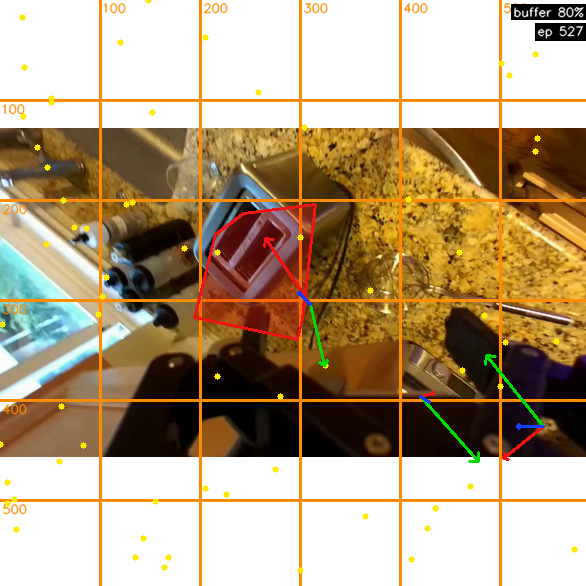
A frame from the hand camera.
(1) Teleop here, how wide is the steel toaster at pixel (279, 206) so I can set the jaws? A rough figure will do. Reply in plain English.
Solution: The steel toaster at pixel (279, 206) measures 181 mm across.
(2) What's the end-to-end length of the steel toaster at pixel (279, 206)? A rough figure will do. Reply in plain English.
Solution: At its longest, the steel toaster at pixel (279, 206) measures roughly 315 mm.
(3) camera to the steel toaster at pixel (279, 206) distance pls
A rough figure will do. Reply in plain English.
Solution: The camera is separated from the steel toaster at pixel (279, 206) by 556 mm.
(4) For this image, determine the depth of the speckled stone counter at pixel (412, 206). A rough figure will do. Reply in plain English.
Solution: The speckled stone counter at pixel (412, 206) lies at roughly 644 mm from the camera.
